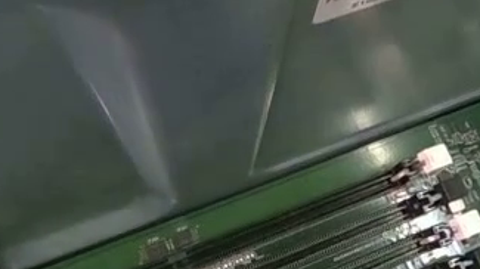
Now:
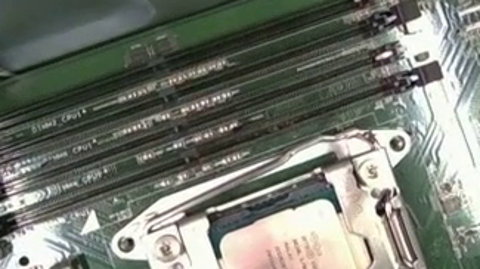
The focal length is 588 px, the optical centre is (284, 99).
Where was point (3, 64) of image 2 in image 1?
[0, 266]
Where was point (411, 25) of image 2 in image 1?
[455, 205]
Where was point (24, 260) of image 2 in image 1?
out of view
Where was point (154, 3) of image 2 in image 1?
[176, 190]
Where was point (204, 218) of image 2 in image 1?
out of view
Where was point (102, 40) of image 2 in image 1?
[115, 234]
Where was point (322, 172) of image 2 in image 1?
out of view
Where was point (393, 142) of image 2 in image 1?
out of view
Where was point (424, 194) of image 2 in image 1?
out of view
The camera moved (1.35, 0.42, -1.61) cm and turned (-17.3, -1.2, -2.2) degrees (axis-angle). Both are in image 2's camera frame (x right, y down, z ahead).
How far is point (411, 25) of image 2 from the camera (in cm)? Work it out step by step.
In image 1: (455, 205)
Lens distortion: small
Corrected for the turn = (455, 205) rotated by (17.3, 1.2, 2.2) degrees = (466, 33)
Shift in x = 466 - 411 = 55 px
Pixels from centre = 466 - 284 = 182 px
Depth = (focal length · move right - pixels from centre · move ahead) / shift = (588 · 1.35 - 182 · (-1.61)) / 55 = (793.8 - (-293.02)) / 55 = 1086.82 / 55 = 19.8 cm
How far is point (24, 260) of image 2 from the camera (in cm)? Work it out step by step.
In image 1: out of view, so can't triangulate
Estimated depth ≈ 18.6 cm
